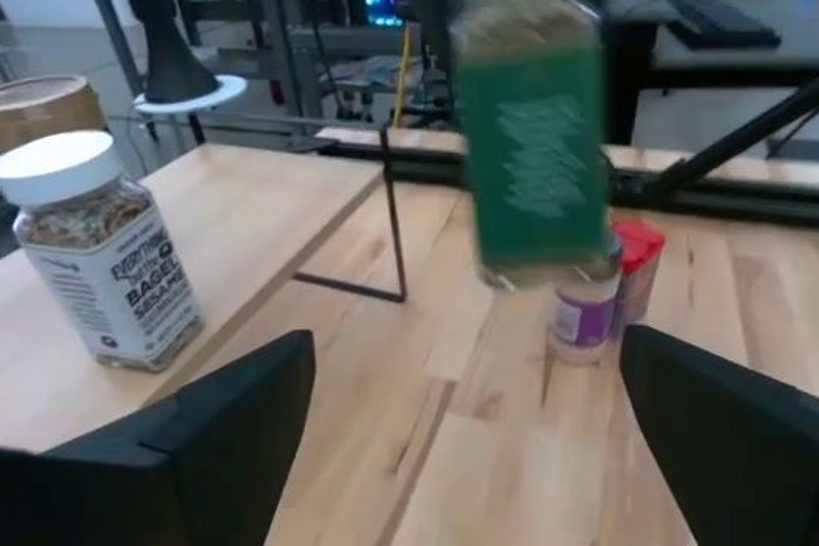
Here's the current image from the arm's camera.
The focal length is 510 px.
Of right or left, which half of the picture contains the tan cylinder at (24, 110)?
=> left
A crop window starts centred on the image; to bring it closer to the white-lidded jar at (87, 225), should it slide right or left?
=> left
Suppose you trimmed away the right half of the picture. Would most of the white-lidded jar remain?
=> yes
